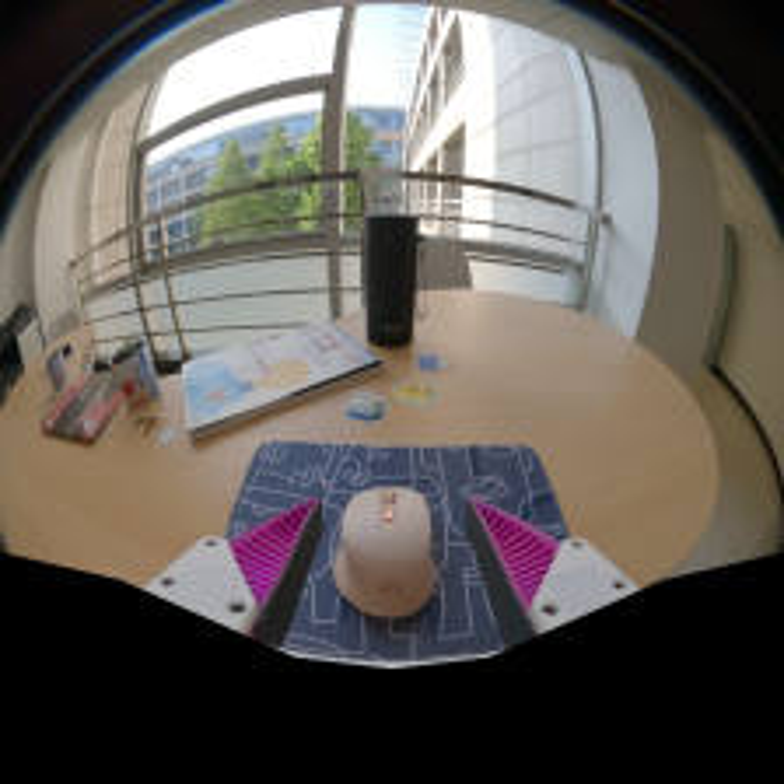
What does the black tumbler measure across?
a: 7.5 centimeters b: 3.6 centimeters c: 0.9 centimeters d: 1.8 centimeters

a: 7.5 centimeters

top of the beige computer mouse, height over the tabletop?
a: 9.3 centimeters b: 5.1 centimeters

b: 5.1 centimeters

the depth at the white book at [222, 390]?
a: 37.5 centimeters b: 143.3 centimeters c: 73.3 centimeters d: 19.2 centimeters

a: 37.5 centimeters

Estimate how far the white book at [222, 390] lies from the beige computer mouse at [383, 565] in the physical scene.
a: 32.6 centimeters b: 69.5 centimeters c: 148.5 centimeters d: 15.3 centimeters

a: 32.6 centimeters

